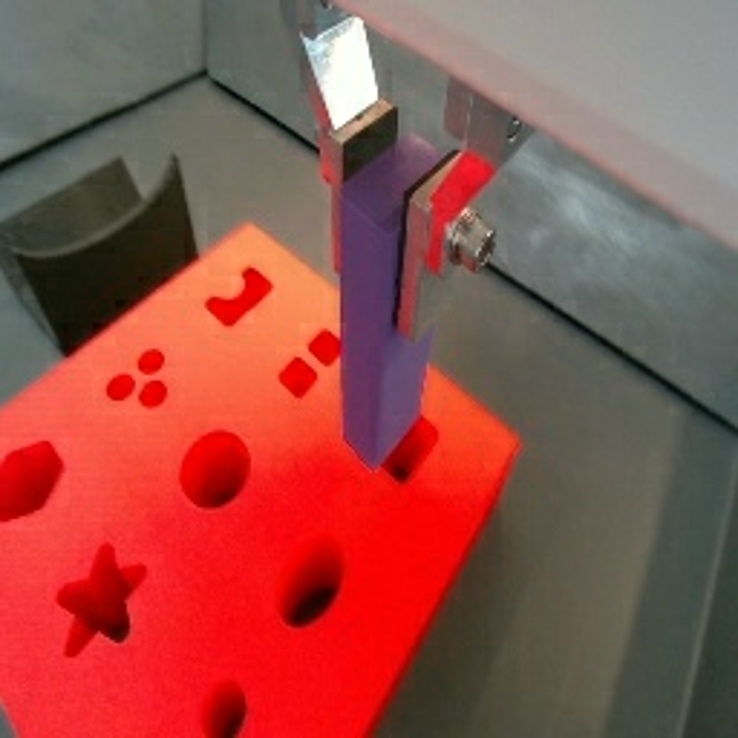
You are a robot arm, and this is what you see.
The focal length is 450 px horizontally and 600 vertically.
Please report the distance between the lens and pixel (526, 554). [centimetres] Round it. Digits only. 27
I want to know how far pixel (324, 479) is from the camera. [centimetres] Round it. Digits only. 23
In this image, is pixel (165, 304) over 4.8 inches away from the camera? yes
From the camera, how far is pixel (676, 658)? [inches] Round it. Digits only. 10
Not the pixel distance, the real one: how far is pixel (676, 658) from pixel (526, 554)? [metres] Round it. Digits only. 0.08
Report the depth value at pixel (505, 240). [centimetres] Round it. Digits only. 40
